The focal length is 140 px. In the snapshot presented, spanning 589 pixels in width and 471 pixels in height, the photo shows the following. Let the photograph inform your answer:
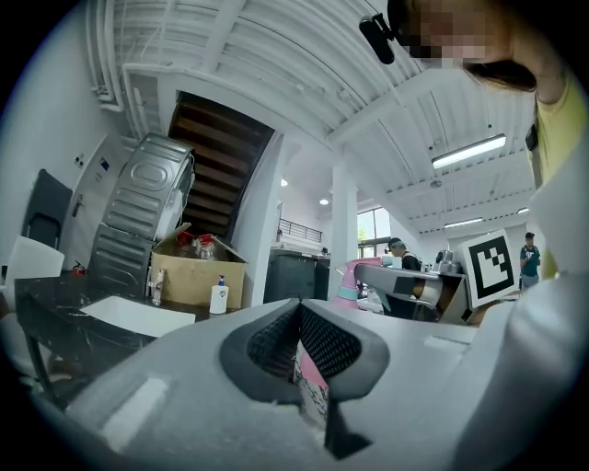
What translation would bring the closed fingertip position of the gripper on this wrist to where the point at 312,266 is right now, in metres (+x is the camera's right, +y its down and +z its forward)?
(0.172, 0.313, 1.393)

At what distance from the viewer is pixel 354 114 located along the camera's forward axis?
126.8 cm

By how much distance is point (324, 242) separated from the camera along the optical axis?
684.0 cm

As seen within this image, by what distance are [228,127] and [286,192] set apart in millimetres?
5007

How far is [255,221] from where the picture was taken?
1.411 meters

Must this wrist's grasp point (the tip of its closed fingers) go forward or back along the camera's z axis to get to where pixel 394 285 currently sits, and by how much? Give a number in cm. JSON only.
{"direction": "forward", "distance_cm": 2.4}

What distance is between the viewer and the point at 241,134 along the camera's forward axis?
1507mm

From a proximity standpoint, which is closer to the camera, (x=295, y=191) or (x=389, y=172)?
(x=389, y=172)

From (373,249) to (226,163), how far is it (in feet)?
21.859

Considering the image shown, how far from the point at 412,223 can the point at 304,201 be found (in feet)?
15.618

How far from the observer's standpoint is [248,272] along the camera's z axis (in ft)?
3.909

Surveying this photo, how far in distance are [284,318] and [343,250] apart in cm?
143.8

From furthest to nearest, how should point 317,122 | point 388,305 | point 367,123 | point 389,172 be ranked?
point 389,172
point 317,122
point 367,123
point 388,305

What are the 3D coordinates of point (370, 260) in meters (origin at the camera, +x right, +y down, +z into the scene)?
(0.102, 0.038, 0.176)

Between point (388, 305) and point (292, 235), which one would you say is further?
point (292, 235)

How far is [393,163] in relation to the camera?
1.837m

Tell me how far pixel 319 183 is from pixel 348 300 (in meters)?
6.181

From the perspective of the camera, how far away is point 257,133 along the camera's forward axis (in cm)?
149.4

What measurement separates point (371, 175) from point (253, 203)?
203.2 cm

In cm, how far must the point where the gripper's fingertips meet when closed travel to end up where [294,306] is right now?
1.8

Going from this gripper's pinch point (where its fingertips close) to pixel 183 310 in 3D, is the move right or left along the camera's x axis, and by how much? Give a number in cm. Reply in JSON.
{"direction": "left", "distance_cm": 54.4}

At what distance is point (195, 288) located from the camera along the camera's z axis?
62.7cm

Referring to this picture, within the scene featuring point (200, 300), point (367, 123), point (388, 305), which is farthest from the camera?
point (367, 123)

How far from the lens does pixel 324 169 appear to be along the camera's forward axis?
16.330 feet

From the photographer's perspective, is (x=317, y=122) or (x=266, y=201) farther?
(x=317, y=122)

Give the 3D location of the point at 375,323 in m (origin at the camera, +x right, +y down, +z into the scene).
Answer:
(0.046, 0.052, 0.065)

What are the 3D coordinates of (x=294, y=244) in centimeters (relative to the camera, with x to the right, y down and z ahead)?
(-9.1, 48.2, 603.9)
